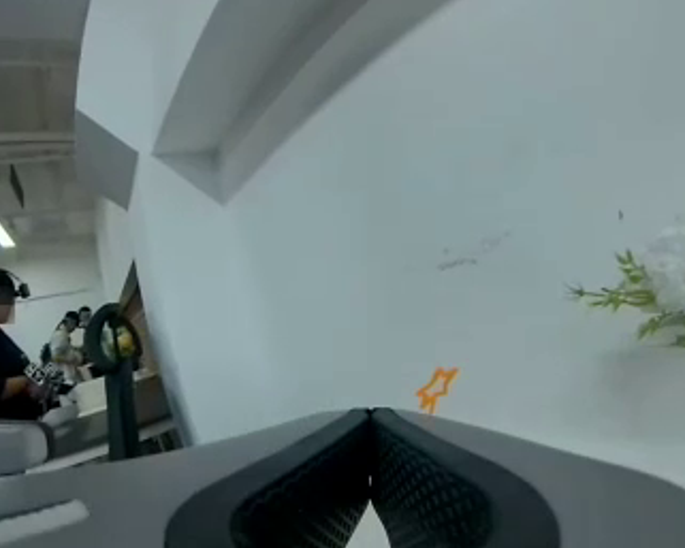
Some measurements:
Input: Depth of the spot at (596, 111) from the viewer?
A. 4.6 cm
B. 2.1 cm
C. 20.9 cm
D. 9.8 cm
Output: C
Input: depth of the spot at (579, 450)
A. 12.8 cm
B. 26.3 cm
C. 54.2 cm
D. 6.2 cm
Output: B
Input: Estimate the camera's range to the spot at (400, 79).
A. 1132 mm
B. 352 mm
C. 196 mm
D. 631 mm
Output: B
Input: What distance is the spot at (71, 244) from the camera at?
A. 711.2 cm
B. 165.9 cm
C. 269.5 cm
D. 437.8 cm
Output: D
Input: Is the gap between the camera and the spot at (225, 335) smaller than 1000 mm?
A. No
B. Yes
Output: B
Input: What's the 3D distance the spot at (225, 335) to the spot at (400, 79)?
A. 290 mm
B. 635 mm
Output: B
